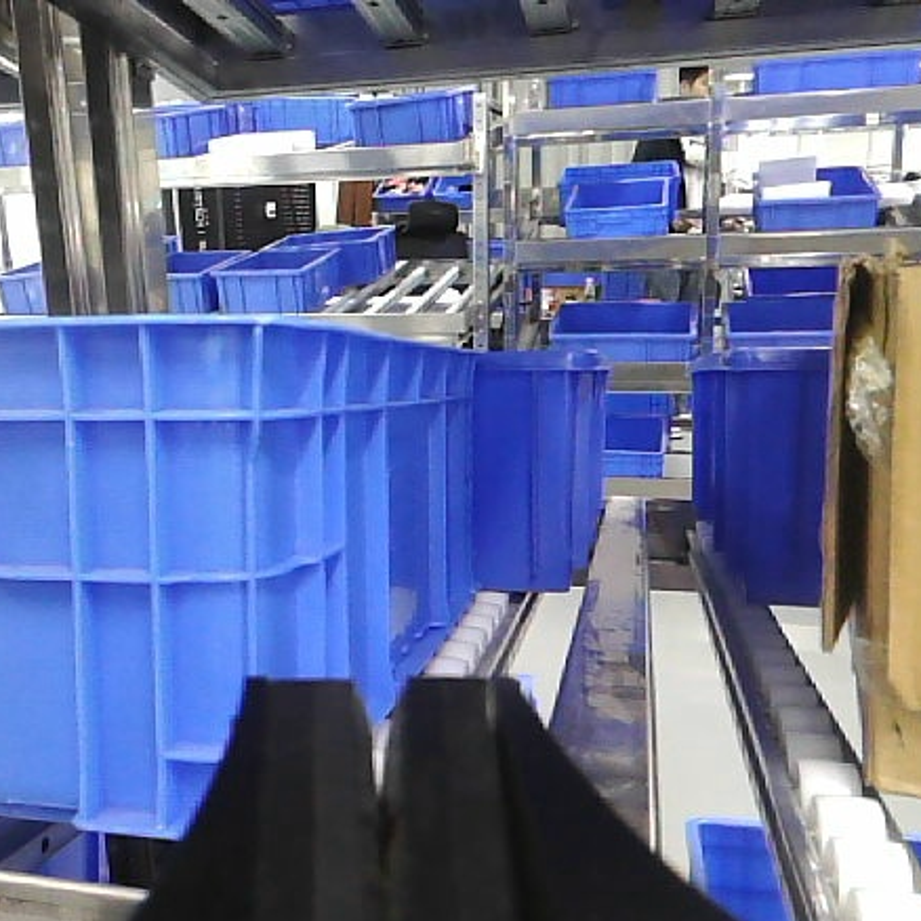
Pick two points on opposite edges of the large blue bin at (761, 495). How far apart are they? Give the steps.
Actual span ≈ 17.3 cm
Opposite edges: (761, 350), (761, 602)
Span in pixels = 602 − 350 = 252 px
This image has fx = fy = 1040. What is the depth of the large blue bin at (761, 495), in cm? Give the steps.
Depth = focal length × actual span ÷ span in pixels = 1040 × 17.3 ÷ 252 = 71.4 cm
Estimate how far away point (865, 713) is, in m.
0.409
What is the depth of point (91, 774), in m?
0.343
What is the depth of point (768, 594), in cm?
71.3
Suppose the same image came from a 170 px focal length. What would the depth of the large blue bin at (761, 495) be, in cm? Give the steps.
Depth = focal length × actual span ÷ span in pixels = 170 × 17.3 ÷ 252 = 11.7 cm
